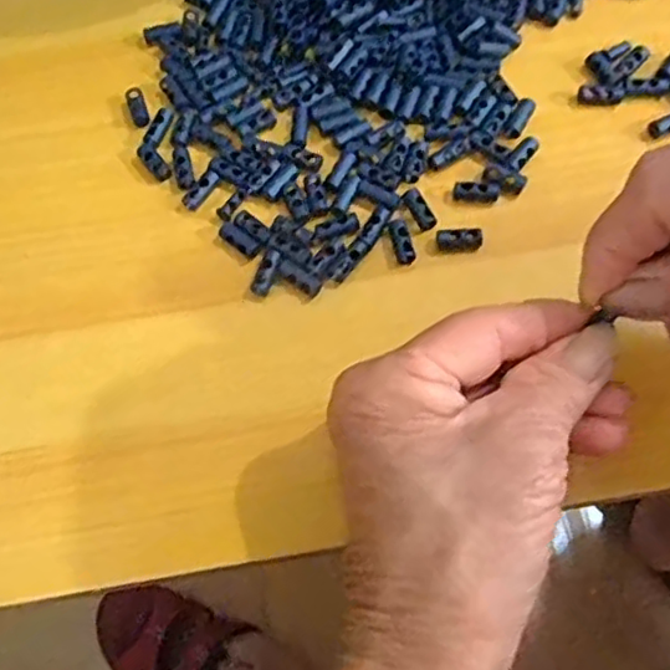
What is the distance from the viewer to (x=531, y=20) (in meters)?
0.35

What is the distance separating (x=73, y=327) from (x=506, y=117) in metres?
0.21

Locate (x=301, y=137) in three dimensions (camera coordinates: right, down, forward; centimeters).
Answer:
(-1.5, -8.8, 32.5)

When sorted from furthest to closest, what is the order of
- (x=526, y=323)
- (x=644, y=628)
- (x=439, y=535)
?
(x=644, y=628), (x=526, y=323), (x=439, y=535)

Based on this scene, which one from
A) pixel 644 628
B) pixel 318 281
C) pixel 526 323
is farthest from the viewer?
pixel 644 628

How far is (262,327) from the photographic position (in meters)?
0.30

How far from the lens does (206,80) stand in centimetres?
33.2

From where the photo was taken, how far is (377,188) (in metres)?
0.31

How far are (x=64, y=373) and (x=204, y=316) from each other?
59 mm

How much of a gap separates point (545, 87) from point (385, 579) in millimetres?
241

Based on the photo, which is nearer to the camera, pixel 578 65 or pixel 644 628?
pixel 578 65

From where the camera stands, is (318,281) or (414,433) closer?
(414,433)

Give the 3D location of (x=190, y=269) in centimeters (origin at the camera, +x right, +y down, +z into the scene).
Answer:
(-6.0, -2.8, 30.4)

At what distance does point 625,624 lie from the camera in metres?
0.71

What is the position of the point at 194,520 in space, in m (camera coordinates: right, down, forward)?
(-0.050, 0.065, 0.262)

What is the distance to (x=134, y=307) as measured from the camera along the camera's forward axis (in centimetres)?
29.7

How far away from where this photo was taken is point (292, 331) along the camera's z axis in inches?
11.60

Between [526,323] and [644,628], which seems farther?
[644,628]

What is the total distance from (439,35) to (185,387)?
7.90 inches

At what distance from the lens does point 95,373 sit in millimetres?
286

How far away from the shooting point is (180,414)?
281 millimetres

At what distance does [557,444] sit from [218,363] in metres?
0.14

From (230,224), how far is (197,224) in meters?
0.01
